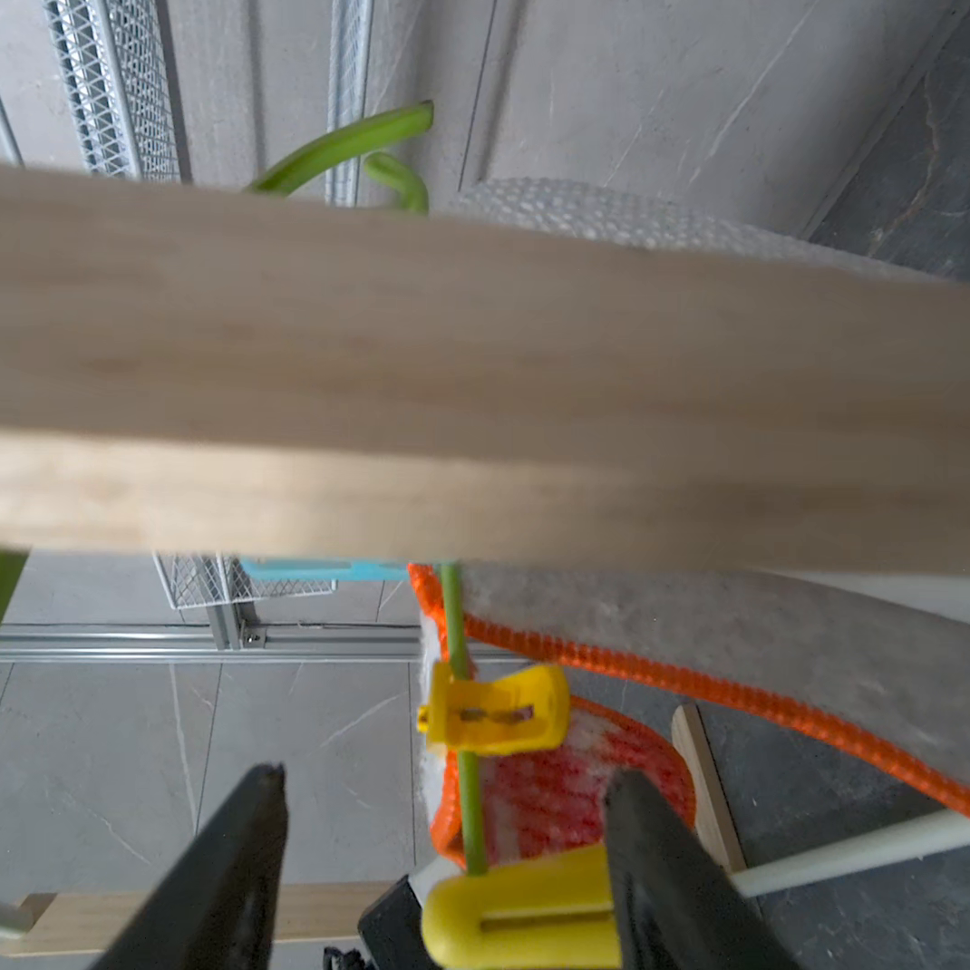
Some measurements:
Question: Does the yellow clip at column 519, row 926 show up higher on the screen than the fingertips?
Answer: No.

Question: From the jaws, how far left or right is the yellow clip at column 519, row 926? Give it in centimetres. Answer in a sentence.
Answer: In the left-right direction, the yellow clip at column 519, row 926 is displaced from the claw by 1.1cm right.

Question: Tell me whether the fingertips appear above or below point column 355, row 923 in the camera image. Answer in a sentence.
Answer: In the camera image, the fingertips are above point column 355, row 923.

